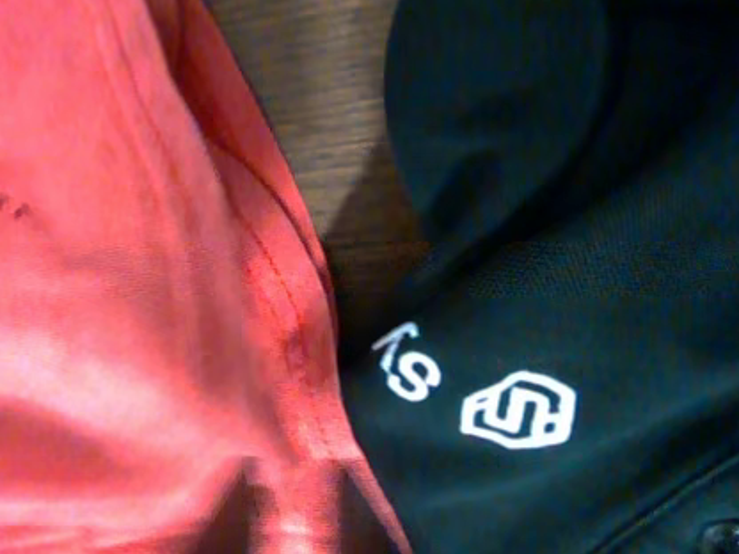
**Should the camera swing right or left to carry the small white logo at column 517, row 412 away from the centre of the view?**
Left.

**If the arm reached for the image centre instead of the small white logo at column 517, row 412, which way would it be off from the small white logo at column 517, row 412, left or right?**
Left.

